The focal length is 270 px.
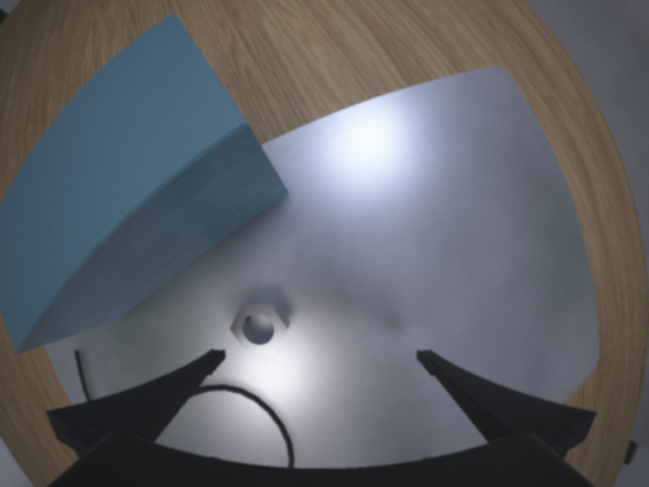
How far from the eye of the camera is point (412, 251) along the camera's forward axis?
14.1 cm

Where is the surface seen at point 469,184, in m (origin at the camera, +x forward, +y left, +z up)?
(0.142, -0.086, 0.035)

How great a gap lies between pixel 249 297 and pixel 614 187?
0.321 metres

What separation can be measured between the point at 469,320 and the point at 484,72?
170 mm

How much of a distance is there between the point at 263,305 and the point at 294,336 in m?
0.028

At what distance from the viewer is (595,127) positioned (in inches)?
5.71

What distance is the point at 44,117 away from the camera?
140mm

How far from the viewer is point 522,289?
5.55 inches

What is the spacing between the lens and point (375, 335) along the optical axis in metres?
0.140

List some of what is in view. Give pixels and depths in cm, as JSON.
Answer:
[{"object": "box", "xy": [127, 189], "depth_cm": 5.6}, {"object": "nut", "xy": [254, 339], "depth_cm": 13.1}]

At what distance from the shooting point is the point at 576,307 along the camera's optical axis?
0.141m

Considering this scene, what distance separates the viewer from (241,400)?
0.454 feet

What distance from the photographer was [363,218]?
0.462 feet

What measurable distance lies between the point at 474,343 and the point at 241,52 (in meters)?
0.237

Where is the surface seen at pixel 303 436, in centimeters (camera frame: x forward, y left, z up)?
(13.8, 1.3, -12.0)
